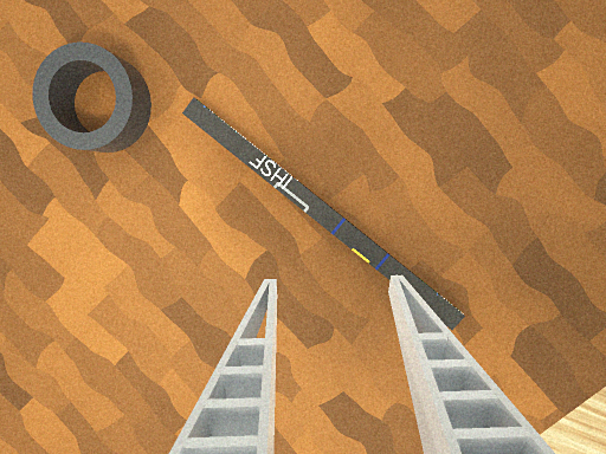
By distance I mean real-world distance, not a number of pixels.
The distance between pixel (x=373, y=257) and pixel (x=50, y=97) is 7 inches.
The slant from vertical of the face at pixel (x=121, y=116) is 88 deg.
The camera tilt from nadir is 8 deg.
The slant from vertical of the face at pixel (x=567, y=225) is 90 deg.
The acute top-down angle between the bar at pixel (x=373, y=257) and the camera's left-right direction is 39 deg.
